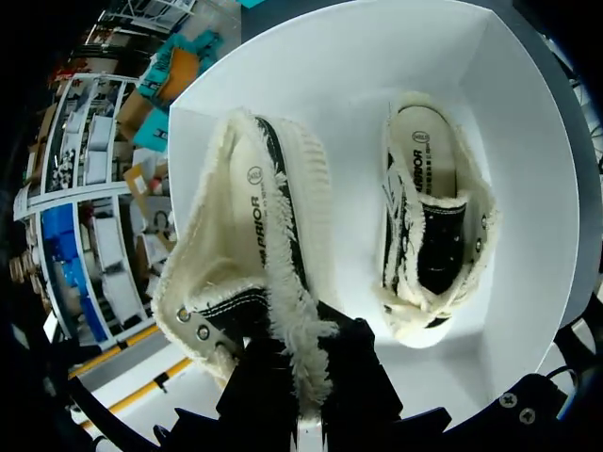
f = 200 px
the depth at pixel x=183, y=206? Around 147 mm.
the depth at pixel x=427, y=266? Around 148 mm.
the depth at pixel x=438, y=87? Around 149 mm.
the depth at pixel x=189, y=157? Around 154 mm.
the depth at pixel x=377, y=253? Around 217 mm.
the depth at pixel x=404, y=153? Around 165 mm.
